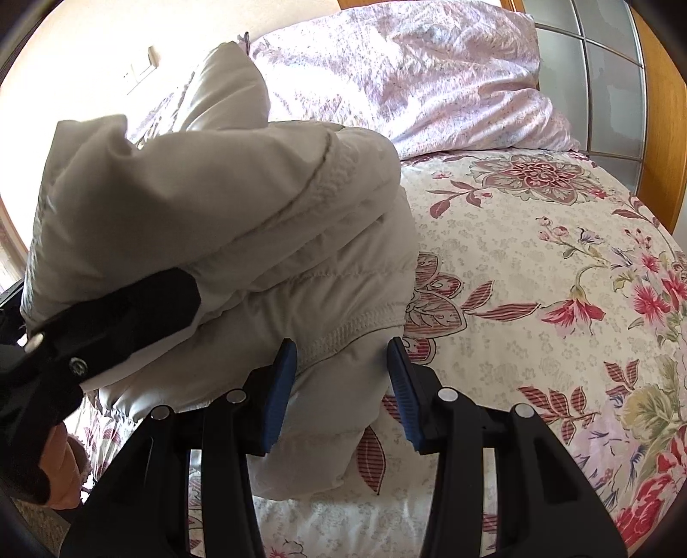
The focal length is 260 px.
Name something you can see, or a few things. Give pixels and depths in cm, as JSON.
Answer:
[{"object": "floral bedspread", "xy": [537, 279], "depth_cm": 15.6}, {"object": "lilac pillows", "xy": [430, 77], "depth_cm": 29.8}]

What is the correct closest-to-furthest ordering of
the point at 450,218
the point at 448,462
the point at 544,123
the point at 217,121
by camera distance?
the point at 448,462
the point at 217,121
the point at 450,218
the point at 544,123

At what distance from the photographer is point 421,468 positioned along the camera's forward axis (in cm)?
10.1

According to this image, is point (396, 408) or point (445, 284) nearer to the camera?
point (396, 408)

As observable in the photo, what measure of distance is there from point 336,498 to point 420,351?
97 mm

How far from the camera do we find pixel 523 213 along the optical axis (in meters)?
0.211

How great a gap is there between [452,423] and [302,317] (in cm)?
8.1

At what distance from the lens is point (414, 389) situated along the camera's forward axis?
8.0cm

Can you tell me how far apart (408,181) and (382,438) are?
0.952 feet

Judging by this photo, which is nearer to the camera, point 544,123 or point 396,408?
point 396,408

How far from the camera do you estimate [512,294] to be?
0.155 meters

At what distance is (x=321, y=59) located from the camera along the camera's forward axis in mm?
322

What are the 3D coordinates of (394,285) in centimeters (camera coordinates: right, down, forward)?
(2.8, 0.3, 14.2)

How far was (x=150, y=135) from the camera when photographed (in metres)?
0.443

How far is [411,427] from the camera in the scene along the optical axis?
0.235 feet

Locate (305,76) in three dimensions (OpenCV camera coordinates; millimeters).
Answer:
(-62, -336, 341)

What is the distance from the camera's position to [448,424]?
64 millimetres

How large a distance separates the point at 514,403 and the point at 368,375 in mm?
82
